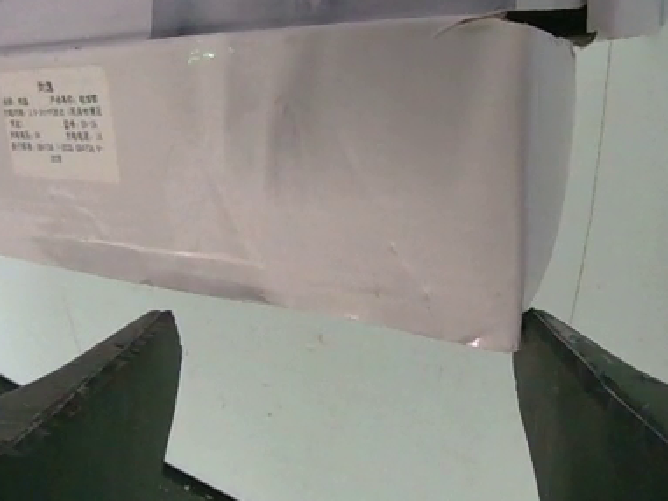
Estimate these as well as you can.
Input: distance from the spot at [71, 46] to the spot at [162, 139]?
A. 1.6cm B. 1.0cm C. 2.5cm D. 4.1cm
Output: D
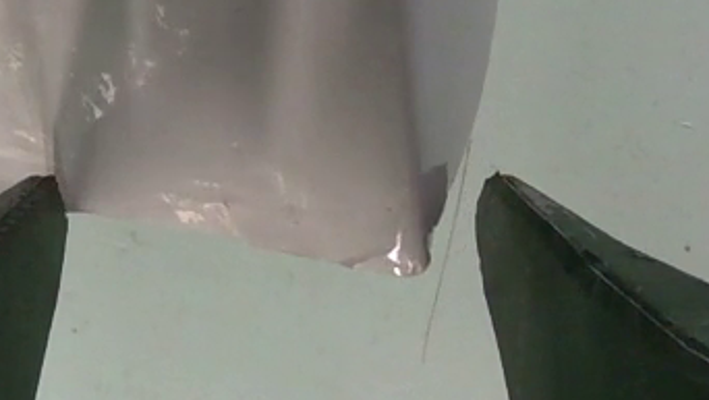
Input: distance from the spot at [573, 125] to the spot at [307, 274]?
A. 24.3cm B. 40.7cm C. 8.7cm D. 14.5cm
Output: C
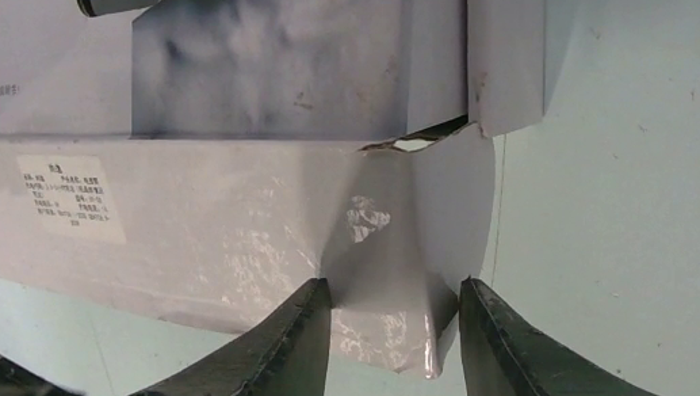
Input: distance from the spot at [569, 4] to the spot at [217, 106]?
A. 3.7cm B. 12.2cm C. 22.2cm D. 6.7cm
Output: B
